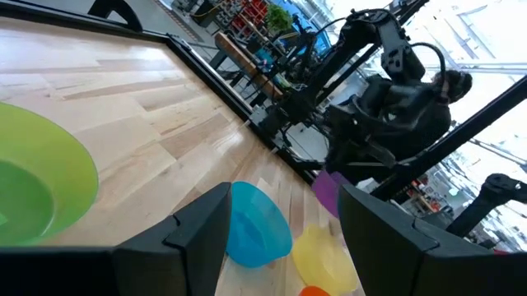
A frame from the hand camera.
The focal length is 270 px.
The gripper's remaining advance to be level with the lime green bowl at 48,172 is 10.6 cm.
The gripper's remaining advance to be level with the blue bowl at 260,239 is 22.6 cm.
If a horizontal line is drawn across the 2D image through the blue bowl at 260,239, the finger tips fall above it.
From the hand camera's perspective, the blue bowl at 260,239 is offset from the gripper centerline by 20.1 cm down.
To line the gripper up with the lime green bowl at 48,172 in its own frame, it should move 19.4 cm left and 3.8 cm down.
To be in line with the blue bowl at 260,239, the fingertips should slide 1.8 cm left.
